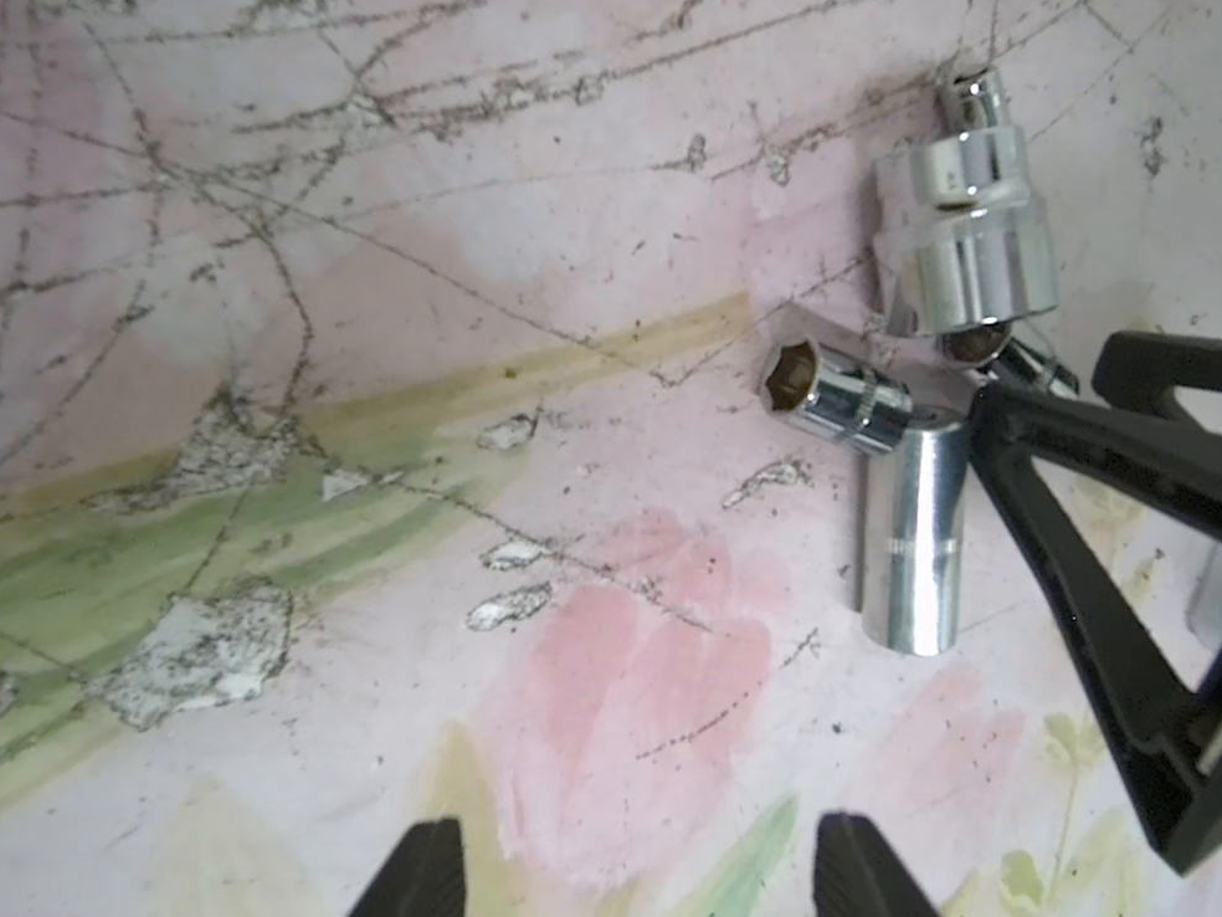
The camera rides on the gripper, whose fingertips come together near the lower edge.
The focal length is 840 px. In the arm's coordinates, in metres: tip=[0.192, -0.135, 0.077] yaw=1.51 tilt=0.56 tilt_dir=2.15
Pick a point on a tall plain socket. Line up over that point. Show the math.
Tall plain socket: at (915, 483)
Where the gripper would land: (484, 647)
Offset right in the picture ≈ 0.083 m
Offset up in the picture ≈ 0.024 m
Picture right, in the arm's axes = (cos(yaw), sin(yaw)) = (cos(1.51), sin(1.51)) = (0.061, 0.998)
Picture up, in the arm's axes = (-sin(yaw), cos(yaw)) = (-0.998, 0.061)
Move = offset right × picture right + offset up × picture up = 0.083 × (0.061, 0.998) + 0.024 × (-0.998, 0.061) = (-0.019, 0.084) m
Goal = tip + move = (0.192, -0.135) + (-0.019, 0.084) = (0.173, -0.051) m
Length of the move = √((-0.019)² + 0.084²) = 0.086 m
Lined up to begin with (within 0.02 m)? 0.086 ≥ 0.02, so no
